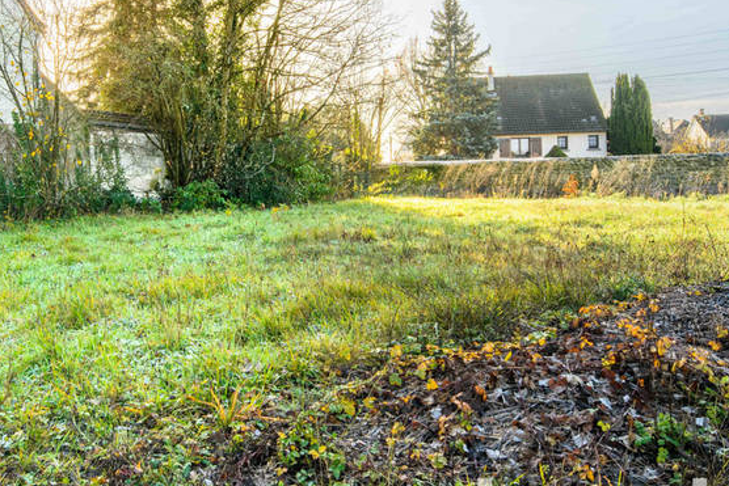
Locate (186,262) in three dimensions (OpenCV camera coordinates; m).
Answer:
(-1.93, 0.20, 6.61)

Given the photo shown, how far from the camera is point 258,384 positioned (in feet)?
10.9

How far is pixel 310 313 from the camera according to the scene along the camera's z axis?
4526mm

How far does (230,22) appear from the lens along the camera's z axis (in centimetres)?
1411

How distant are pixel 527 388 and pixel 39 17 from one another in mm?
12032

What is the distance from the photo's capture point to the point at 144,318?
14.5 feet

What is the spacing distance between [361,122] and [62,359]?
16.3 m

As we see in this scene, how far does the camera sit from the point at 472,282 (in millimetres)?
5255

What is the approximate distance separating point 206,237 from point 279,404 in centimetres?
598

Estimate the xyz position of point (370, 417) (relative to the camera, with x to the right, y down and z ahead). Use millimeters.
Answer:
(-9, 730, 2880)

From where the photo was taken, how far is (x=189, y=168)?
14730mm

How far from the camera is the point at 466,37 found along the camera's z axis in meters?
35.3

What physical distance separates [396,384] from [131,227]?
8196mm

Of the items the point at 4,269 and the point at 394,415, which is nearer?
the point at 394,415

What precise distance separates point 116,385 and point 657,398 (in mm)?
2440

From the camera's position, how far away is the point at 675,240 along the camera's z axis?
742 centimetres

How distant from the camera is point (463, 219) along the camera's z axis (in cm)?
1070

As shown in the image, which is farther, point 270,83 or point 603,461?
point 270,83

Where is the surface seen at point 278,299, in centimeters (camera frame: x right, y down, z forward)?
(-70, 42, 493)

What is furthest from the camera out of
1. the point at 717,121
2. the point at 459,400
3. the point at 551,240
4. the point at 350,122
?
the point at 717,121

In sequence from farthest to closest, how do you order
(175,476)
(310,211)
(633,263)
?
(310,211) > (633,263) > (175,476)

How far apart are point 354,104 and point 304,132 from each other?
154cm
